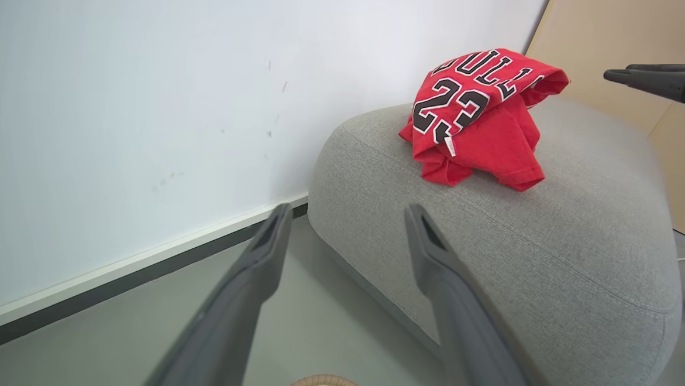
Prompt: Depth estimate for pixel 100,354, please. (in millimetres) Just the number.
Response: 405

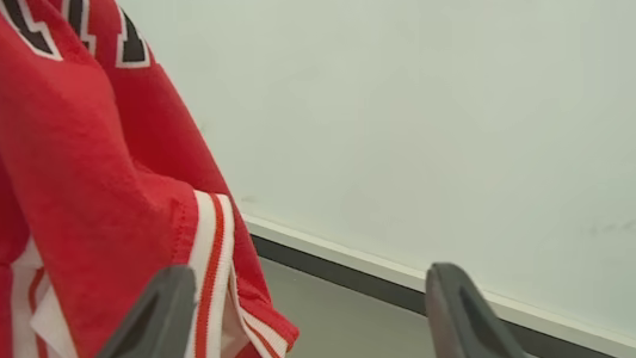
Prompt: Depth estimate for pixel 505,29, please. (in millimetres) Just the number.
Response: 573

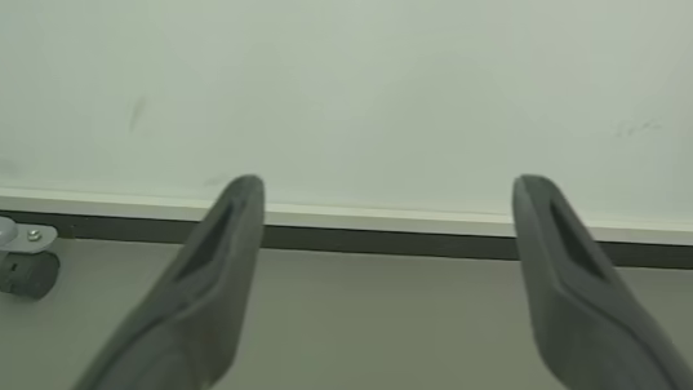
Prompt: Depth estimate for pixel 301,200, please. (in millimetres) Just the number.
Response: 754

